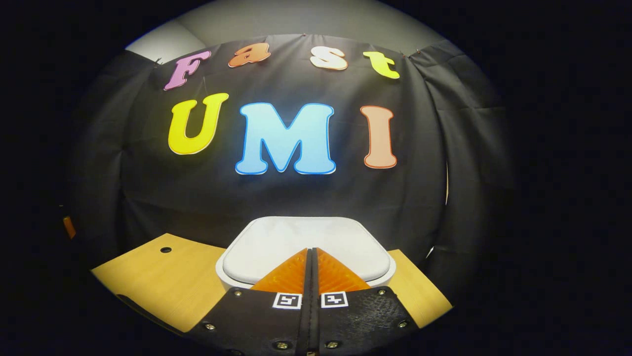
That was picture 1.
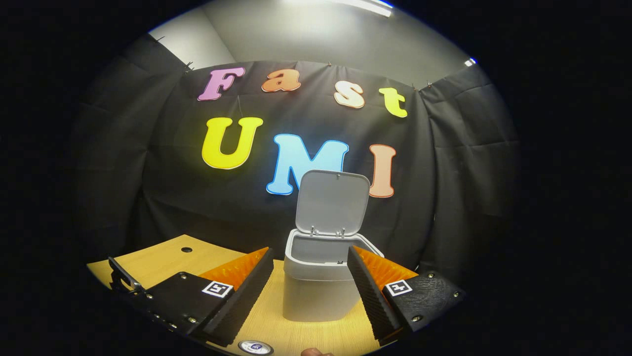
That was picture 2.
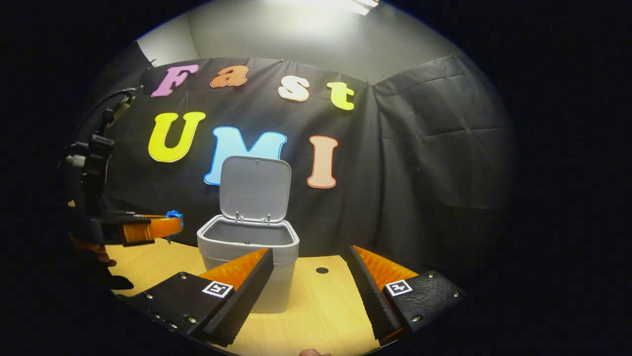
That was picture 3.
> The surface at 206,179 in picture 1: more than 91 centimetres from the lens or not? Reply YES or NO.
NO.
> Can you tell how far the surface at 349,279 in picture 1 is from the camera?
Looks like 9.0 centimetres.
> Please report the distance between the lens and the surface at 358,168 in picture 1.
57.0 centimetres from the camera.
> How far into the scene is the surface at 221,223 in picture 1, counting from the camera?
Around 51.8 centimetres.
